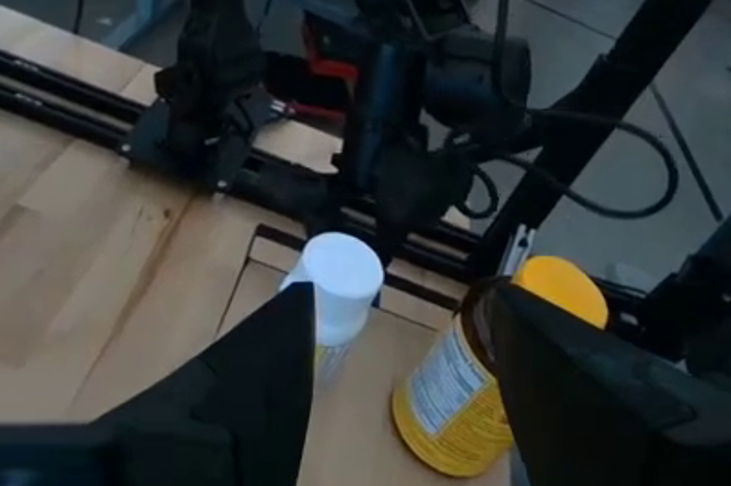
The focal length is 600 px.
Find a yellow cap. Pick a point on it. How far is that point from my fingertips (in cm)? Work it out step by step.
Where the fingertips would meet: pixel (409, 314), depth ≈ 11.0 cm
Yellow cap: pixel (553, 278), depth ≈ 29.2 cm
Forward = object depth - fingertip depth = 29.2 - 11.0 = 18.2 cm
Right of the fingertips ≈ 8.7 cm
Down from the fingertips ≈ 1.5 cm
Straight-line distance = sqrt(forward^2 + right^2 + down^2) = sqrt(18.2^2 + 8.7^2 + 1.5^2) = 20.2 cm
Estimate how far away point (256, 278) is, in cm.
40.8
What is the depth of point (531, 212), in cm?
63.0
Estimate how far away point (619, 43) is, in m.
0.513
